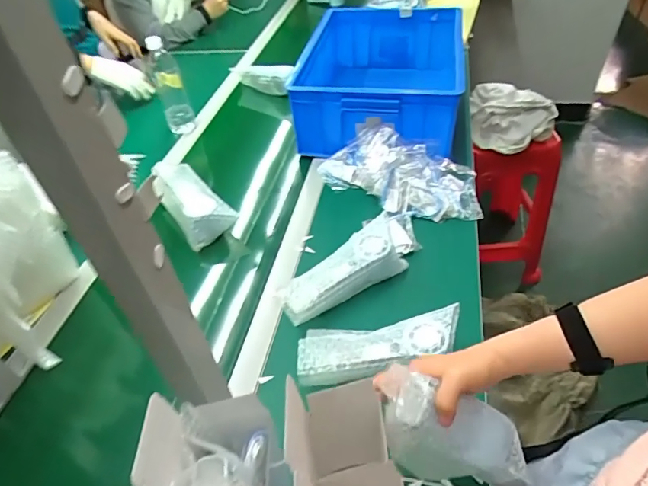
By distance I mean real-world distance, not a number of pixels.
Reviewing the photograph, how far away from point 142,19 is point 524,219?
1.568 meters

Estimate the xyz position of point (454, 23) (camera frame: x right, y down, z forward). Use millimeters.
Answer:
(319, -536, 1097)

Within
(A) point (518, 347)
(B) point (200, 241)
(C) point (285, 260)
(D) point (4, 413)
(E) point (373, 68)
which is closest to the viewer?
(A) point (518, 347)

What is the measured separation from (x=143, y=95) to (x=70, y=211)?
103.3cm

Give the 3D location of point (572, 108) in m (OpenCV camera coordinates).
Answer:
(1.223, -0.661, 2.211)

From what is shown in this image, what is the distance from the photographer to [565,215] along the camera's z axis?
6.007 feet

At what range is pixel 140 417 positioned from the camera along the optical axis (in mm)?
894

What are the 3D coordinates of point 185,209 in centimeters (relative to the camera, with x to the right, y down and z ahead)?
(-24.9, -6.1, 81.1)

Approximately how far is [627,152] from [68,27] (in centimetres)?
228.4

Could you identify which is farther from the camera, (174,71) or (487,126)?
(487,126)

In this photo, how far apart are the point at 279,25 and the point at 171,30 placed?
382 mm

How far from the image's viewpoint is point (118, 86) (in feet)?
3.843

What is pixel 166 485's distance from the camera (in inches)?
13.36

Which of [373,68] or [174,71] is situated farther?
[373,68]

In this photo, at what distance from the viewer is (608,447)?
1.408 feet

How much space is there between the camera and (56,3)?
111.0cm

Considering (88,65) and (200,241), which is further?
(88,65)

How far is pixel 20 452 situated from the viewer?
0.701m

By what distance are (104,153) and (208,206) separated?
52.7cm

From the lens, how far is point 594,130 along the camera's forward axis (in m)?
2.226

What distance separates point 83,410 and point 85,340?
0.495 feet

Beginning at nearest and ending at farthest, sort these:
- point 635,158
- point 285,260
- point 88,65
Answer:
1. point 285,260
2. point 88,65
3. point 635,158

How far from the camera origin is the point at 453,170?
90.0 cm
